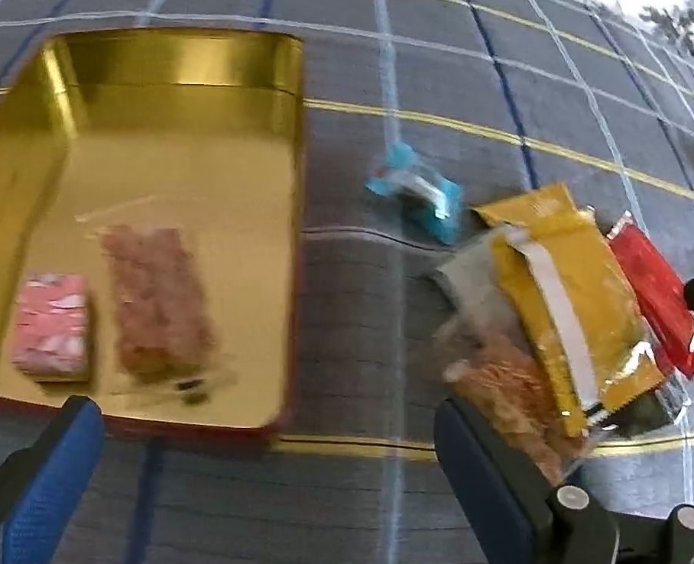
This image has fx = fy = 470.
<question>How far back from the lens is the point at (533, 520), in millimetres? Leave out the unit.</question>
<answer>69</answer>
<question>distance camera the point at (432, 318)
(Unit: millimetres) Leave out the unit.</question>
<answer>238</answer>
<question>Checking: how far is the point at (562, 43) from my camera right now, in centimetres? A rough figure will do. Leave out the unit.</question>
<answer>44</answer>
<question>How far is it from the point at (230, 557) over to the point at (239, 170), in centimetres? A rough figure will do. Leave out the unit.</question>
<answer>21</answer>
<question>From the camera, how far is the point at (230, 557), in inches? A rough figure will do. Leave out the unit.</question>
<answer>7</answer>
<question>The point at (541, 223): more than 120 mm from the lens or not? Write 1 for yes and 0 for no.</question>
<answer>1</answer>
